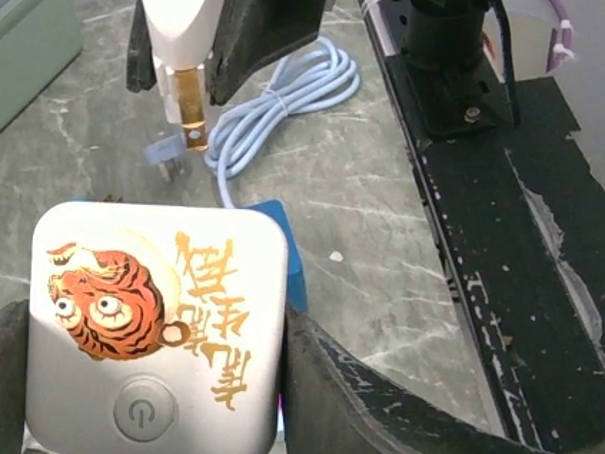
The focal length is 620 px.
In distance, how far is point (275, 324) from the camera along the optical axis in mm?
129

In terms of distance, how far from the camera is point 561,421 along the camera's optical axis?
0.40 m

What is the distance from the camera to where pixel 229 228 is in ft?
0.42

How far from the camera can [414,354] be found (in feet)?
1.43

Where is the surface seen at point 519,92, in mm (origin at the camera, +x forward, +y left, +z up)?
(568, -179, 113)

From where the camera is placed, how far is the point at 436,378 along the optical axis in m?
0.42

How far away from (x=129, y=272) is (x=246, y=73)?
0.08 metres

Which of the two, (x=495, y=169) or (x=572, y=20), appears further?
(x=572, y=20)

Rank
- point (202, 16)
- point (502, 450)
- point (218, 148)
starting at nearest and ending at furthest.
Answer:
point (502, 450), point (202, 16), point (218, 148)

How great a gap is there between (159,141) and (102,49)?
17.8cm

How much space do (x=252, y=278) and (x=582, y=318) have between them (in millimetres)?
367

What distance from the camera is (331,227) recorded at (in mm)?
503

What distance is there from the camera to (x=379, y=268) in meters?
0.48

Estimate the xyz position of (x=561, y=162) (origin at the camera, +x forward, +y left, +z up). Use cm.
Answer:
(51.8, -19.3, 4.9)

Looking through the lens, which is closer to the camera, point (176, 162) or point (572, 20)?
point (176, 162)

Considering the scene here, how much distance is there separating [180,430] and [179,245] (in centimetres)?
3.9

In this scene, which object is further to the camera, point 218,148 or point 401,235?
point 218,148

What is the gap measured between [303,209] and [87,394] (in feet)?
1.30

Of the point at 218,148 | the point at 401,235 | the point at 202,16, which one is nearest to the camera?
the point at 202,16

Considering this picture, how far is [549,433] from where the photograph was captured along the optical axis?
399 mm

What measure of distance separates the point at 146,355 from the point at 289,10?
133 millimetres

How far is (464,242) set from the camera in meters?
0.48

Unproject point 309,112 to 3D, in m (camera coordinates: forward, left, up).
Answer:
(0.581, -0.004, 0.105)
